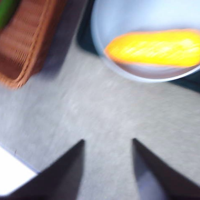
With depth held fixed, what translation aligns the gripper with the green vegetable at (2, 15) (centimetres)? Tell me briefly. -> About 20.8 cm left and 9.3 cm up.
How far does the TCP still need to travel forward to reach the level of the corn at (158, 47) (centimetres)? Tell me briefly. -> It's 14.6 cm.
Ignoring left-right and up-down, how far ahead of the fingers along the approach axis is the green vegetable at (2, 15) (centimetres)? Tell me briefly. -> Approximately 30.4 cm.
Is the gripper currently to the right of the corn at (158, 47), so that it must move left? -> no
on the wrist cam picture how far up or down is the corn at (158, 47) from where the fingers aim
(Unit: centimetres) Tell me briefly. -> I'd say 4.7 cm up.
